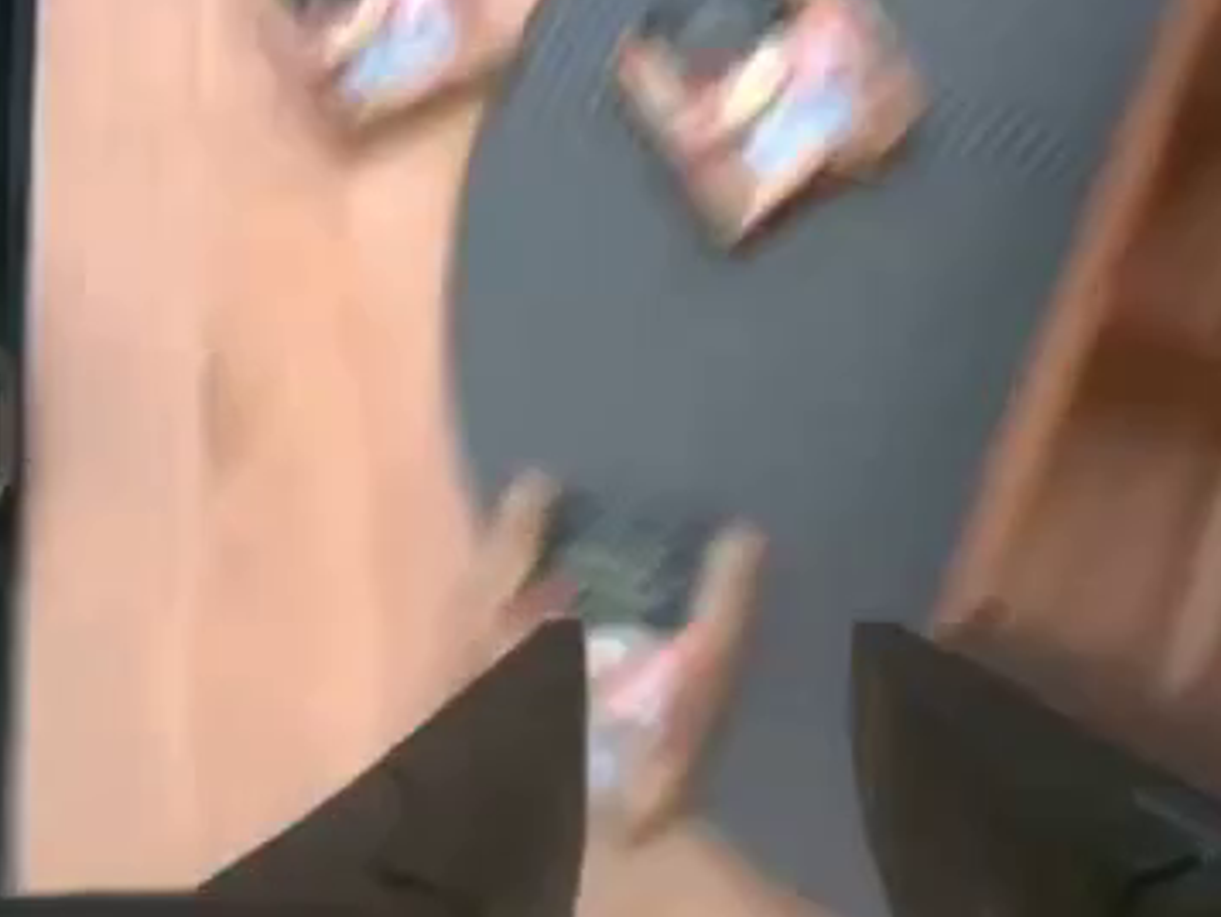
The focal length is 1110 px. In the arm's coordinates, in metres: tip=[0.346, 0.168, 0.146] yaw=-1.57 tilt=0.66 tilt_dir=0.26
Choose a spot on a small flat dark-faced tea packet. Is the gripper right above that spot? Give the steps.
Small flat dark-faced tea packet: at (641, 617)
Spot straight below the gripper: (802, 741)
Error right in the image ≈ -0.036 m
Error up in the image ≈ 0.028 m
Image right, in the arm's axes = (cos(yaw), sin(yaw)) = (cos(-1.57), sin(-1.57)) = (0.001, -1.000)
Image up, in the arm's axes = (-sin(yaw), cos(yaw)) = (1.000, 0.001)
Move = error right × image right + error up × image up = -0.036 × (0.001, -1.000) + 0.028 × (1.000, 0.001) = (0.028, 0.036) m
Target = tip + move = (0.346, 0.168) + (0.028, 0.036) = (0.374, 0.204) m
Distance to move = √(0.028² + 0.036²) = 0.046 m
Lined up (within 0.02 m)? 0.046 ≥ 0.02, so no
